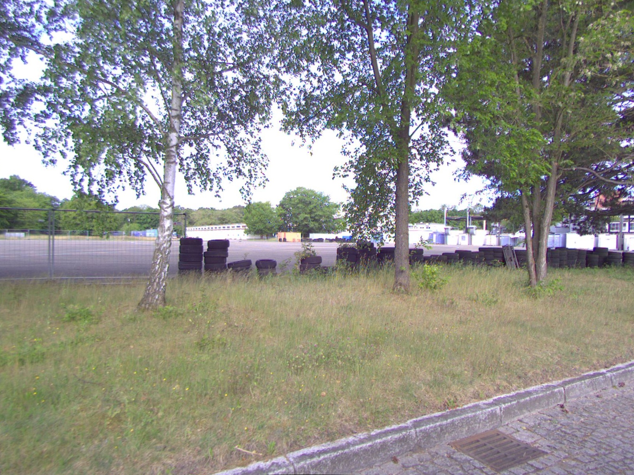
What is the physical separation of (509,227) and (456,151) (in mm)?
6724

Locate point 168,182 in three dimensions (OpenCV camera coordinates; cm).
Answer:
(-244, -87, 635)

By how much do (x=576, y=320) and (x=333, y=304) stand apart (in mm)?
3830

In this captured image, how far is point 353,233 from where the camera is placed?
37.9 ft

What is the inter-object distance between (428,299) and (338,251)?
4730 millimetres

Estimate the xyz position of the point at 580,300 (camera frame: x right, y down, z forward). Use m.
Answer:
(5.31, 1.22, 7.97)

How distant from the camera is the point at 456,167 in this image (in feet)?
34.5

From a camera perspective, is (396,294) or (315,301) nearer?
(315,301)

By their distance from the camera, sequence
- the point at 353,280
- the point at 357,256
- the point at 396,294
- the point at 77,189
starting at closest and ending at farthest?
the point at 77,189 → the point at 396,294 → the point at 353,280 → the point at 357,256

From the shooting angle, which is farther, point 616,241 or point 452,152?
point 616,241

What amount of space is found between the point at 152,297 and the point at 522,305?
20.9ft

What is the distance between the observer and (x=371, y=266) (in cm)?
1181

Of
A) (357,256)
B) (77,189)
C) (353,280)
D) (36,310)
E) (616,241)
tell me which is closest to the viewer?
(36,310)

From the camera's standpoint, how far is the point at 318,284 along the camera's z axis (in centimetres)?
963

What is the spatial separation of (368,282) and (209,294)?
12.5 feet

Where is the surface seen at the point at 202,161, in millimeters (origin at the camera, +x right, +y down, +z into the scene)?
(-2529, -1620, 8586)

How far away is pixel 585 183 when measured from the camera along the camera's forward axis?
680 inches

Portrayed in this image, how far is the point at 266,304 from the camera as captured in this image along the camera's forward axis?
642cm

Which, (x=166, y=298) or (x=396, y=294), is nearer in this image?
(x=166, y=298)

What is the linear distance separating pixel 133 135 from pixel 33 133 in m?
2.63

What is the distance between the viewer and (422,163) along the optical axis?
9.47 metres

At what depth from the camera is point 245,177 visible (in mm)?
8694

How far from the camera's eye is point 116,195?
7610 mm
